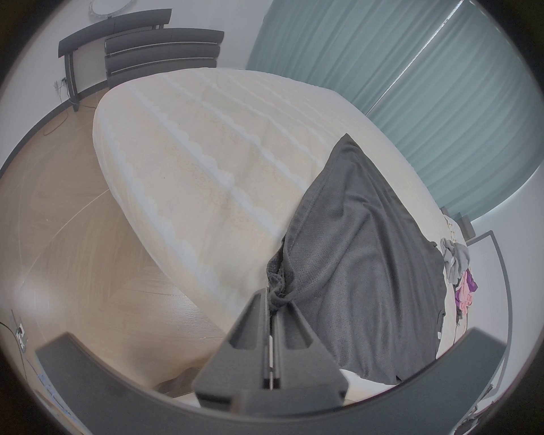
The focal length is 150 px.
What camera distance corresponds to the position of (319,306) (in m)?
0.127

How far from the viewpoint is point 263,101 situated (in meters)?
0.266

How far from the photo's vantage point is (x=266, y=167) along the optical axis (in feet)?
0.577

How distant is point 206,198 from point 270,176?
80 mm

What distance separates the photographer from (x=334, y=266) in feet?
0.480

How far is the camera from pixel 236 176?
15.3 centimetres

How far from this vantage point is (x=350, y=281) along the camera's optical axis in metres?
0.152

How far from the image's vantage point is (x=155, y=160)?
4.94 inches

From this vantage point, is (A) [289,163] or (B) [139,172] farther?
(A) [289,163]

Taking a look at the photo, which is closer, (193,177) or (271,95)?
(193,177)

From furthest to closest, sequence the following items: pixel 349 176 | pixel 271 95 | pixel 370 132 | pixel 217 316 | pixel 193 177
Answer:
pixel 370 132
pixel 271 95
pixel 349 176
pixel 193 177
pixel 217 316

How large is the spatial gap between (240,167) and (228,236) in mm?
81

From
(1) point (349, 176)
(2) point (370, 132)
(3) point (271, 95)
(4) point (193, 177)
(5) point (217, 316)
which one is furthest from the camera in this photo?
(2) point (370, 132)

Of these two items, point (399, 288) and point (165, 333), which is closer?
point (399, 288)

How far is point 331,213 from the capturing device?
0.175 m

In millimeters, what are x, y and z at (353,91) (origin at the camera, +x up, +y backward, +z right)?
(1234, -1042, 805)

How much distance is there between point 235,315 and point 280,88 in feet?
1.801

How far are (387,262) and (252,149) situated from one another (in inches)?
10.11

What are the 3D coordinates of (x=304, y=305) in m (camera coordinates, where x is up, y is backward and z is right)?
(-0.081, -0.122, 0.030)

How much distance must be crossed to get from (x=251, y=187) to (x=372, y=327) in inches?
8.86

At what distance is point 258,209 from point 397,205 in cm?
35.0

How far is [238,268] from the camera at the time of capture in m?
0.118

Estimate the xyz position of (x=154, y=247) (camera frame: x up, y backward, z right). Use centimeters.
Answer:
(-3.0, -11.8, -11.5)
